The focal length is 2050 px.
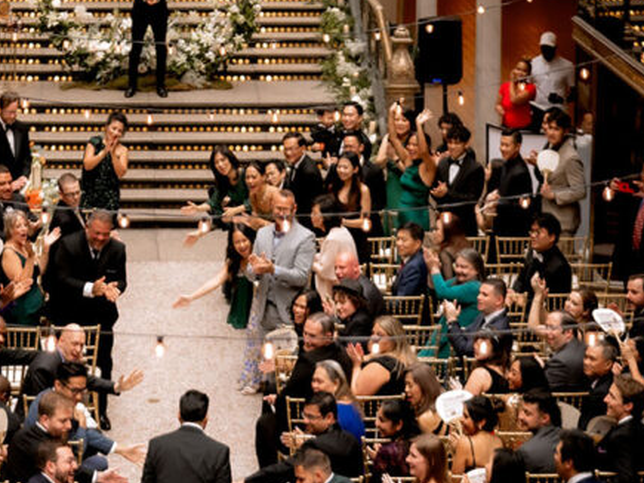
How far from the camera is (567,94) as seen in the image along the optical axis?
797 inches

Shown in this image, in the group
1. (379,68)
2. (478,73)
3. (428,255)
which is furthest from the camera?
(478,73)

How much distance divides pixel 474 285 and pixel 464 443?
2.95 m

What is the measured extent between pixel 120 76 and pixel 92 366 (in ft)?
26.1

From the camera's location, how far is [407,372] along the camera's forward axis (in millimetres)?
12530

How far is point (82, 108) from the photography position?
70.3 ft

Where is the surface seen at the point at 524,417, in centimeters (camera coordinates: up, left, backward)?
(-101, -116, -1185)

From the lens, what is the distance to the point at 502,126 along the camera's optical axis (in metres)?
20.5

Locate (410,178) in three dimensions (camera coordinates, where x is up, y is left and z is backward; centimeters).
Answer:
(52, -74, -1716)

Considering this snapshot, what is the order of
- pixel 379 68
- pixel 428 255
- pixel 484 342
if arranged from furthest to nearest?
pixel 379 68 → pixel 428 255 → pixel 484 342

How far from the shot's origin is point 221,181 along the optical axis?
1704 cm

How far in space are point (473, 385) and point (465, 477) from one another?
1475 mm

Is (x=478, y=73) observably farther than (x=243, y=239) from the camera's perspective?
Yes

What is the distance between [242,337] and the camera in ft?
55.1

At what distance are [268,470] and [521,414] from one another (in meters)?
1.53

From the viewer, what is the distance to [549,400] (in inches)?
465

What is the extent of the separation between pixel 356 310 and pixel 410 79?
7.69m

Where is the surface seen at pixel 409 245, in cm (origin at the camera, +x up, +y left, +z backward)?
(-3, -64, -1506)

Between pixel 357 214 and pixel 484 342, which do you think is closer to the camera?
pixel 484 342

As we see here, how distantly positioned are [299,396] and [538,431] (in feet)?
5.53

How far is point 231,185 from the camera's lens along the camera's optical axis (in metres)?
17.1

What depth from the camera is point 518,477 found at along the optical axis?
35.6 feet
